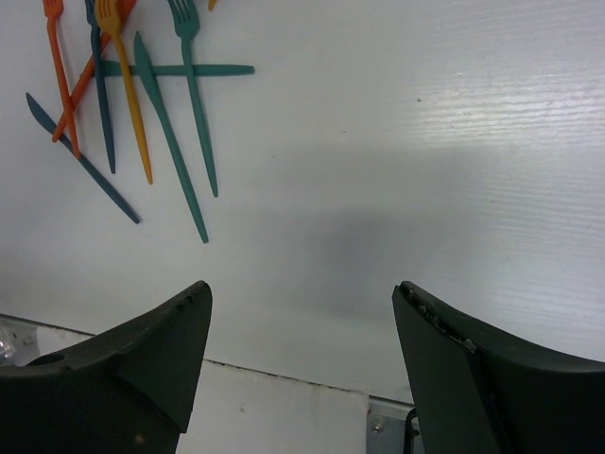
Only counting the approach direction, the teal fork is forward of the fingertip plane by 245 millimetres.
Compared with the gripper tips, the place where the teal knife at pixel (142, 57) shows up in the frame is higher.
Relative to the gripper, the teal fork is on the left.
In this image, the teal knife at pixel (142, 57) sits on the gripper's left.
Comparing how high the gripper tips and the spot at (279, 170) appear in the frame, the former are lower.
